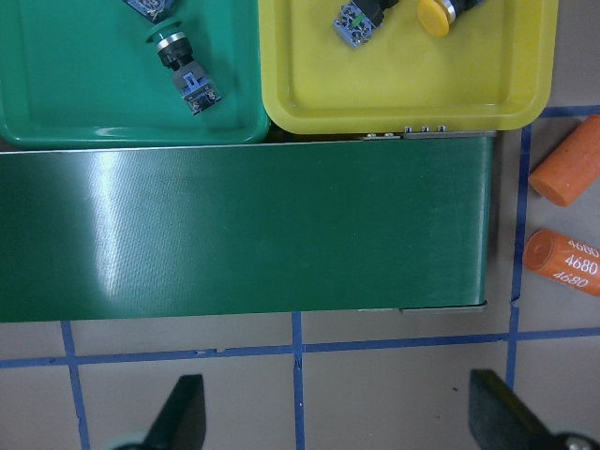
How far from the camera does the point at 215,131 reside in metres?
0.42

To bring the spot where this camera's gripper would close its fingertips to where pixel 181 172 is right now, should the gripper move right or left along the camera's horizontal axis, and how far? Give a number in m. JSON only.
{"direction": "left", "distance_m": 0.113}

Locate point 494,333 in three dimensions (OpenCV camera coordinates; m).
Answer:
(0.214, 0.120, 0.485)

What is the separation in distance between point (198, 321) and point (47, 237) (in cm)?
17.2

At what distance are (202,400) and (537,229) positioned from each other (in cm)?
42.9

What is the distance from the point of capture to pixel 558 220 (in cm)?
46.3

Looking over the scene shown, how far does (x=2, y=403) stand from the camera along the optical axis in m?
0.48

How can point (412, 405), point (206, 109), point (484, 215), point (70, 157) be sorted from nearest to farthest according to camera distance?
1. point (70, 157)
2. point (484, 215)
3. point (206, 109)
4. point (412, 405)

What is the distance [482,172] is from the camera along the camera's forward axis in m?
0.38

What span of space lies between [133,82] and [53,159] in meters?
0.11

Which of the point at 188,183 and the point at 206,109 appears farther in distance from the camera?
the point at 206,109

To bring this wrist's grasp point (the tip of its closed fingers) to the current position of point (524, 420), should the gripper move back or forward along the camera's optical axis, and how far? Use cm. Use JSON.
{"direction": "back", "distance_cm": 4.8}

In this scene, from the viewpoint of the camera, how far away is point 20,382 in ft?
1.57

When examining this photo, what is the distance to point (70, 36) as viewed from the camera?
0.41 meters

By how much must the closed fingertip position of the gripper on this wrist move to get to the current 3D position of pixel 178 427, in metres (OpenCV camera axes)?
(-0.044, -0.004, -0.045)

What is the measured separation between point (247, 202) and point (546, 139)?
1.017ft

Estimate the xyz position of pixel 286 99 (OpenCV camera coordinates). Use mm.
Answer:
(-15, -118, 411)

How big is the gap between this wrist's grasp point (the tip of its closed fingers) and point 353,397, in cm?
36.6

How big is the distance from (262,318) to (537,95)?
350 millimetres

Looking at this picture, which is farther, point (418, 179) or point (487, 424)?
point (418, 179)

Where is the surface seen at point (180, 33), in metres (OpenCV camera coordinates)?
(-0.105, -0.166, 0.377)

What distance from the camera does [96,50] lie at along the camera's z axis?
0.41 m

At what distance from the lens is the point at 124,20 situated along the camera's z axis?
0.40 m

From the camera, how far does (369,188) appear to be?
1.229 ft

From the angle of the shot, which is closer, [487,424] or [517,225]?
[487,424]

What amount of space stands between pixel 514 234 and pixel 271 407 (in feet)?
1.07

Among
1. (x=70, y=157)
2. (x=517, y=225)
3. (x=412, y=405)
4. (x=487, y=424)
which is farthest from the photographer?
(x=412, y=405)
